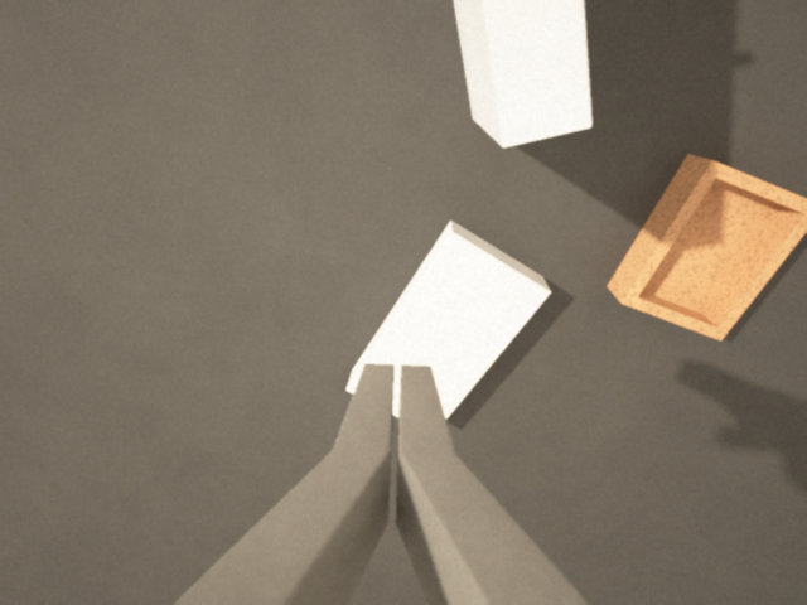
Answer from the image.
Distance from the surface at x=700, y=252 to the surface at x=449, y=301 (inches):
5.4 inches
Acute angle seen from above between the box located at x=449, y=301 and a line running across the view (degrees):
59°
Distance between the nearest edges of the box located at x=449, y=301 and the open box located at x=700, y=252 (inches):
1.5 inches
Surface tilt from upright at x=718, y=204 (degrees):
90°
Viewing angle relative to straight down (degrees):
25°
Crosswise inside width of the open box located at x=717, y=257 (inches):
1.9 inches
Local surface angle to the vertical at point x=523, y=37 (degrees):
90°
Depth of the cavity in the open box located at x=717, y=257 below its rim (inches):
0.7 inches
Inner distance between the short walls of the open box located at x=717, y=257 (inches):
2.6 inches
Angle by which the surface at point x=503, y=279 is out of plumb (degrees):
90°
